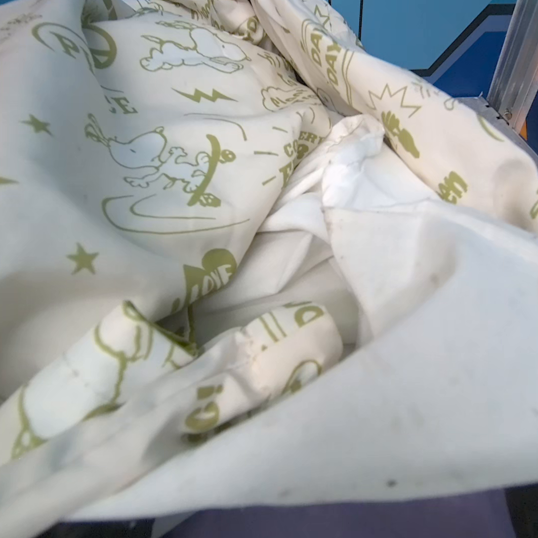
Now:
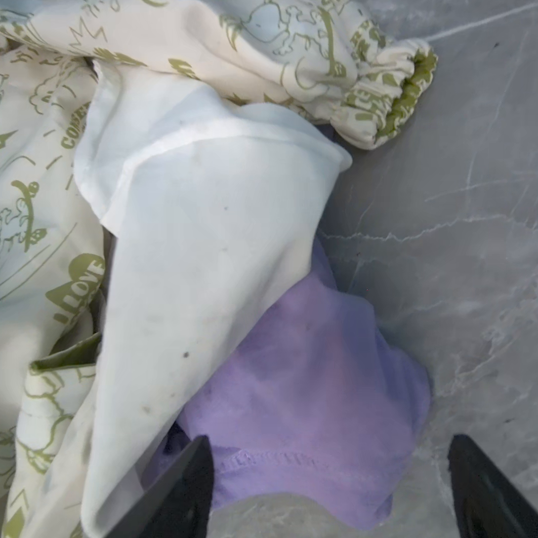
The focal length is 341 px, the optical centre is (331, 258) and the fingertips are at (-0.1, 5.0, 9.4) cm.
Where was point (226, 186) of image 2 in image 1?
out of view
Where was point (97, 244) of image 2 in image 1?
[242, 251]
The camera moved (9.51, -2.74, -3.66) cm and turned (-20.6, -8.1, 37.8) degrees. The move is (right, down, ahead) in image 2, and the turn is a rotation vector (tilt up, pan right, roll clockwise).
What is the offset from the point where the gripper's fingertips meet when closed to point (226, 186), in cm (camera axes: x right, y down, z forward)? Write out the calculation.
Same point in image 1: out of view, so can't triangulate
Depth by eye ≈ 11.0 cm
Right of the camera = (x - centre x) · depth / focal length = (226 - 331) · 11.0 / 341 = -3.4 cm
Down from the camera = (y - centre y) · depth / focal length = (186 - 258) · 11.0 / 341 = -2.3 cm
From the fingertips = (right, down, depth) - fingertips = (-3.4, -2.3, 11.0) - (-0.1, 5.0, 9.4) = (-3.3, -7.3, 1.6) cm
Between the fingers? no
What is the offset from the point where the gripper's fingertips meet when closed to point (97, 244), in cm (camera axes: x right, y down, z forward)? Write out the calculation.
Same point in image 1: (242, 251)
Lens distortion: small
Without the rotation = (242, 251) rotated by (20.6, 8.1, -37.8) degrees = (261, 177)
Disparity in x = 261 - 97 = 164 px
Pixels from centre = 261 - 331 = -70 px
Depth = (focal length · move right - pixels from centre · move ahead) / disparity = (341 · 9.51 - (-70) · (-3.66)) / 164 = (3242.91 - 256.2) / 164 = 2986.71 / 164 = 18.2 cm
Right of the camera = (x - centre x) · depth / focal length = (97 - 331) · 18.2 / 341 = -12.5 cm
Down from the camera = (y - centre y) · depth / focal length = (244 - 258) · 18.2 / 341 = -0.7 cm
From the fingertips = (right, down, depth) - fingertips = (-12.5, -0.7, 18.2) - (-0.1, 5.0, 9.4) = (-12.4, -5.7, 8.8) cm
Between the fingers? no
